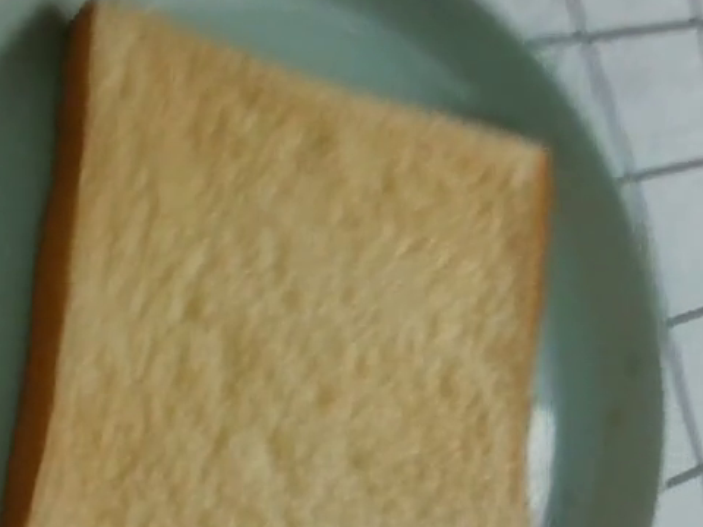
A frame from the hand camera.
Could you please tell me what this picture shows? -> The picture shows a close-up of a slice of bread on a green plate.
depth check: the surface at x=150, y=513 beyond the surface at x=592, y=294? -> no
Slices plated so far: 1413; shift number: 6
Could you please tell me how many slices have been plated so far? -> 1413 slices
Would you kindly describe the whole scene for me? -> A slice of bread with a brown crust lies on a round, muted green plate, seen up close and slightly blurred. The plate rests on a white surface with a pattern of dark grid lines, and part of the bread and plate extends out of view.
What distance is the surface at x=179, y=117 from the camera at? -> 9.7 inches
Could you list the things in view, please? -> Bread slice, green plate, white grid-patterned surface
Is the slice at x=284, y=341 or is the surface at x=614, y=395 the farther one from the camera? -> the surface at x=614, y=395
